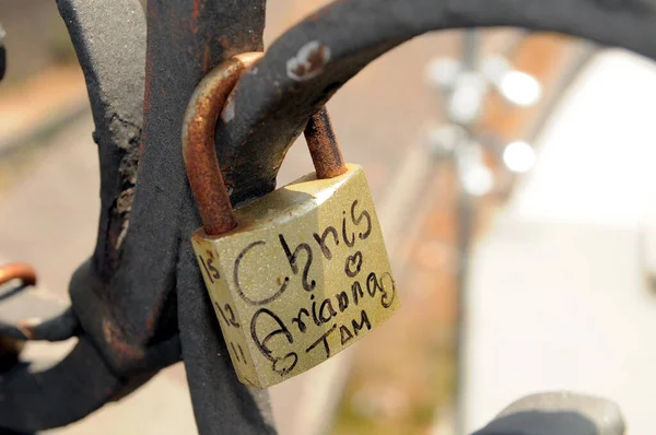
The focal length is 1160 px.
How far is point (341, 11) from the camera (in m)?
0.209
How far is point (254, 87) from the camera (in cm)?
23.0
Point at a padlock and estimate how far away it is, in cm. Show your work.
Location: (284, 250)
Endpoints: (215, 70), (327, 355)
Span in the image = sqrt((327 - 215)**2 + (355 - 70)**2) = 306 px
Real span ~ 6.8 cm
Distance from the camera = focal length * real span / span in the image = 1160 * 6.8 / 306 = 25.8 cm
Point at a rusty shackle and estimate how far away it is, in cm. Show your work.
Location: (207, 151)
Endpoints: (183, 155), (329, 125)
Span in the image = sqrt((329 - 183)**2 + (155 - 125)**2) = 149 px
Real span ~ 3.2 cm
Distance from the camera = focal length * real span / span in the image = 1160 * 3.2 / 149 = 24.9 cm
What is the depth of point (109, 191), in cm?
29.0
